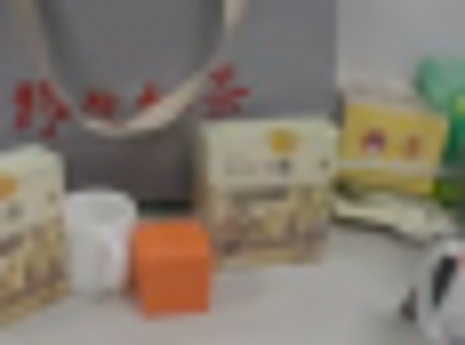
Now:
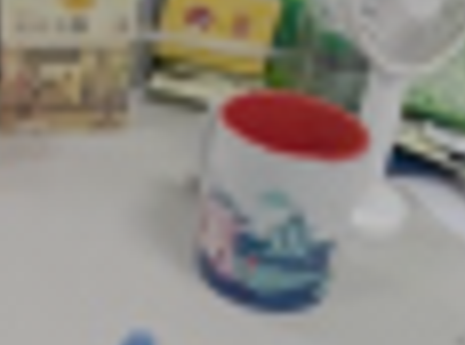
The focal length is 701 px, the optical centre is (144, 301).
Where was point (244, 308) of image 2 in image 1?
out of view
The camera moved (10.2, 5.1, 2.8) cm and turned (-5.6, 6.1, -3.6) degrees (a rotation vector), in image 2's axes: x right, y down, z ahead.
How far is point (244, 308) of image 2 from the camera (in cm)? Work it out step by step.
In image 1: out of view, so can't triangulate
Depth by eye ≈ 37.9 cm
